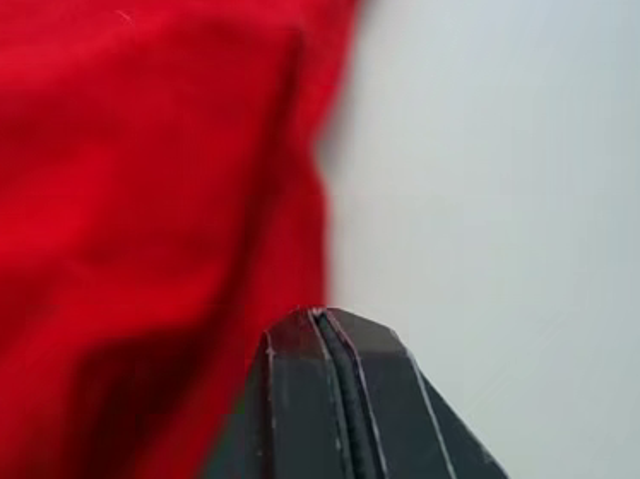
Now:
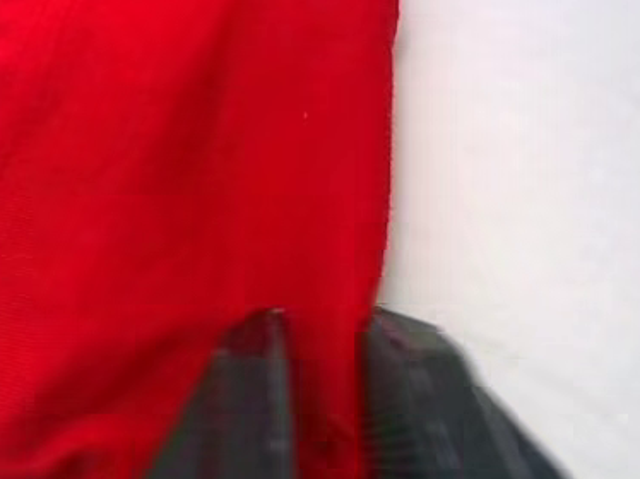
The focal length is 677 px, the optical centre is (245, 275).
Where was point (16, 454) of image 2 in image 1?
out of view
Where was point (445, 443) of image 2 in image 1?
on the gripper
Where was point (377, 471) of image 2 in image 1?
on the gripper
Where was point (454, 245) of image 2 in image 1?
out of view
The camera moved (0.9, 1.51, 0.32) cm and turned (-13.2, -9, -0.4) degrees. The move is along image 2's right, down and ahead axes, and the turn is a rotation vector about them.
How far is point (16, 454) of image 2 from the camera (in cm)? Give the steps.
In image 1: out of view, so can't triangulate
Depth by eye ≈ 9.6 cm
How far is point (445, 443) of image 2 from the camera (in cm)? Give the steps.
In image 1: it moves with the camera, so can't triangulate
Depth by eye ≈ 6.6 cm
